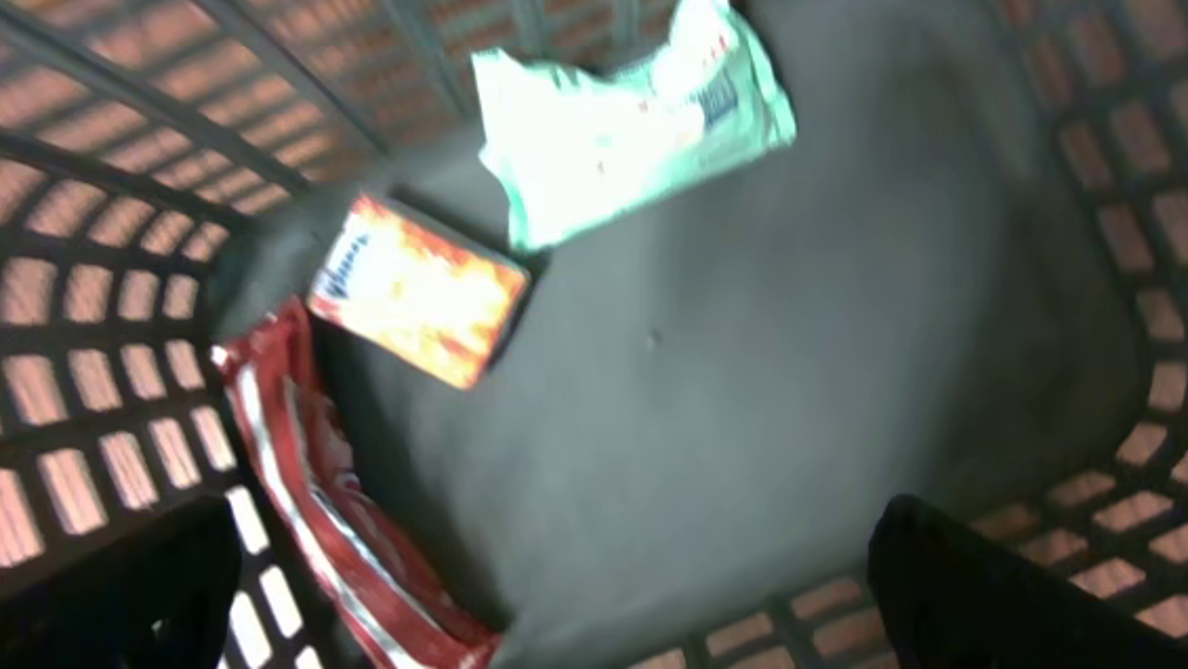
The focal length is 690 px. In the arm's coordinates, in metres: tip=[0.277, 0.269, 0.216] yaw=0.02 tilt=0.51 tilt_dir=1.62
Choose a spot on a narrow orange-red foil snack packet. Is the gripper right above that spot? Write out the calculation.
Narrow orange-red foil snack packet: at (411, 289)
Where the gripper would land: (556, 393)
Error right in the image ~ -0.057 m
Error up in the image ~ 0.043 m
Image right, in the arm's axes = (cos(yaw), sin(yaw)) = (cos(0.02), sin(0.02)) = (1.000, 0.020)
Image up, in the arm's axes = (-sin(yaw), cos(yaw)) = (-0.020, 1.000)
Move = error right * image right + error up * image up = -0.057 * (1.000, 0.020) + 0.043 * (-0.020, 1.000) = (-0.058, 0.042) m
Target = tip + move = (0.277, 0.269) + (-0.058, 0.042) = (0.219, 0.311) m
Distance to move = sqrt((-0.058)**2 + 0.042**2) = 0.072 m
Lined up (within 0.02 m)? 0.072 >= 0.02, so no
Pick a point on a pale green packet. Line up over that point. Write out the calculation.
Pale green packet: at (598, 142)
Where the gripper would land: (556, 393)
Error right in the image ~ 0.016 m
Error up in the image ~ 0.098 m
Image right, in the arm's axes = (cos(yaw), sin(yaw)) = (cos(0.02), sin(0.02)) = (1.000, 0.020)
Image up, in the arm's axes = (-sin(yaw), cos(yaw)) = (-0.020, 1.000)
Move = error right * image right + error up * image up = 0.016 * (1.000, 0.020) + 0.098 * (-0.020, 1.000) = (0.014, 0.098) m
Target = tip + move = (0.277, 0.269) + (0.014, 0.098) = (0.291, 0.367) m
Distance to move = sqrt(0.014**2 + 0.098**2) = 0.099 m
Lined up to begin with (within 0.02 m)? 0.099 >= 0.02, so no
